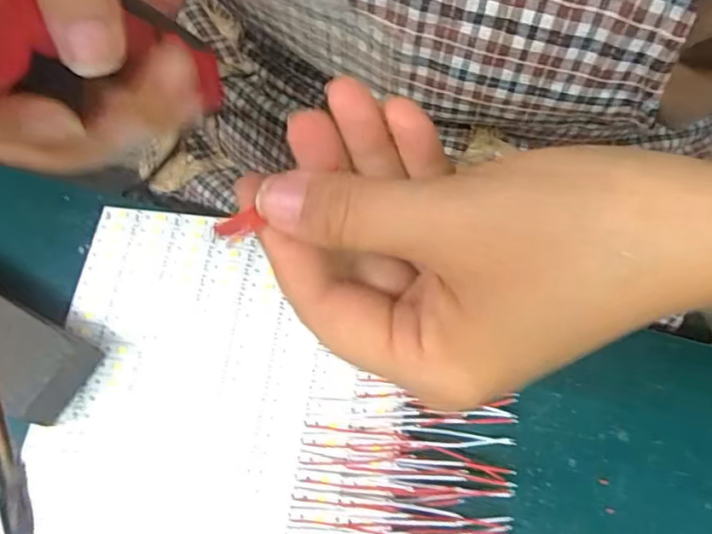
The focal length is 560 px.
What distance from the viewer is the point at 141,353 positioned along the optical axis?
0.759 ft

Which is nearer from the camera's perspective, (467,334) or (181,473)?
(467,334)

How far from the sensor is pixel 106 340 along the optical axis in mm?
234

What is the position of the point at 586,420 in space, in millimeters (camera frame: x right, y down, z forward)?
(89, 59, 208)

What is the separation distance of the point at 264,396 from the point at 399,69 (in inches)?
5.27

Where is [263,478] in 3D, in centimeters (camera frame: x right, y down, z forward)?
(-3.3, 7.8, 21.0)

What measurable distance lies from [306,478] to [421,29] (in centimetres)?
16.4

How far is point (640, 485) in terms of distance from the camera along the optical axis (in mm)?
199

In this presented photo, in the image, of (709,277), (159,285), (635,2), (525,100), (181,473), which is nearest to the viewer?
(709,277)

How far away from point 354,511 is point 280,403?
48 millimetres

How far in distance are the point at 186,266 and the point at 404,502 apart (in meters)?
0.13

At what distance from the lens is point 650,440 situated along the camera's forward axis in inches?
8.04

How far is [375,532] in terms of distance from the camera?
0.654ft

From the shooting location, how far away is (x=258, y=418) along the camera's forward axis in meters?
0.22

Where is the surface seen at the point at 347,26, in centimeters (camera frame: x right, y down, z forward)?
(-0.3, -8.6, 19.9)

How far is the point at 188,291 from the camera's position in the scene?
9.42 inches

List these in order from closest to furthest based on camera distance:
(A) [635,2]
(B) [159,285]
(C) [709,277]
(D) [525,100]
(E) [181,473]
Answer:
(C) [709,277] → (A) [635,2] → (D) [525,100] → (E) [181,473] → (B) [159,285]

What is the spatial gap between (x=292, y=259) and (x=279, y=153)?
149 millimetres

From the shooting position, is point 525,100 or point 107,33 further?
point 525,100

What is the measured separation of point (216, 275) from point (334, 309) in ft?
0.33

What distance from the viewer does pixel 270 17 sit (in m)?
0.22

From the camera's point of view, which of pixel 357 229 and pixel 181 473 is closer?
pixel 357 229

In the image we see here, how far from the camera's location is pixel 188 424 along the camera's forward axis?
221 mm
